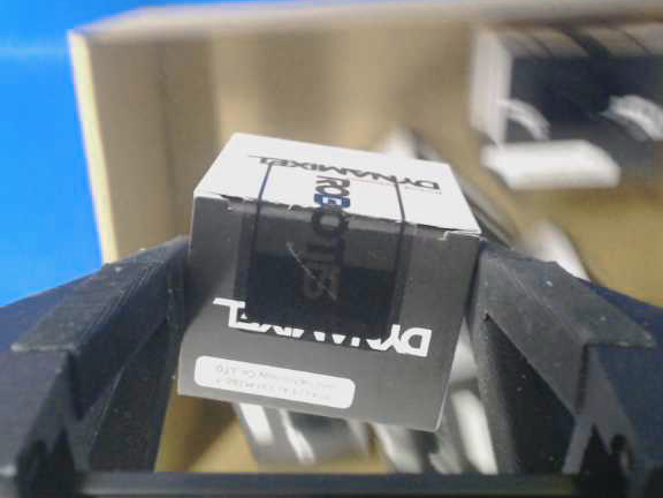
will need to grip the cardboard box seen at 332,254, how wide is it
5.4 centimeters
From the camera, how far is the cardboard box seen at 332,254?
14.3 centimeters
